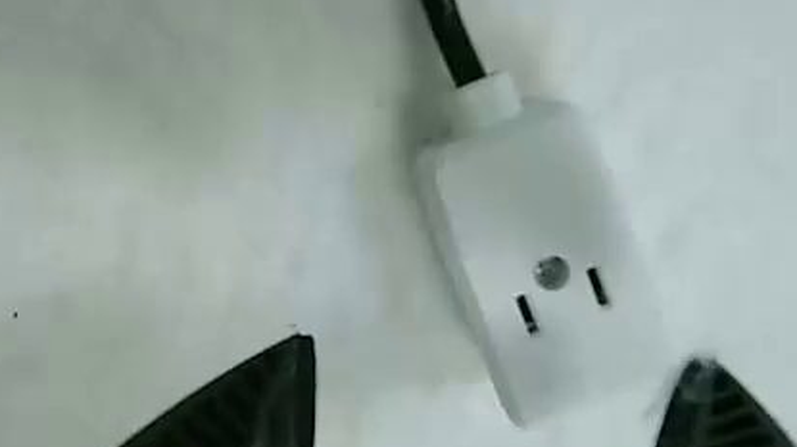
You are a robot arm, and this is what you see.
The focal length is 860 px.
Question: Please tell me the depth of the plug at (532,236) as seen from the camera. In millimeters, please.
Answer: I'd estimate 139 mm.

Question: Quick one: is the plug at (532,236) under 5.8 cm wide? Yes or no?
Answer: yes

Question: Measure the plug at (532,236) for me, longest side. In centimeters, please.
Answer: Around 5.5 cm, longest side.

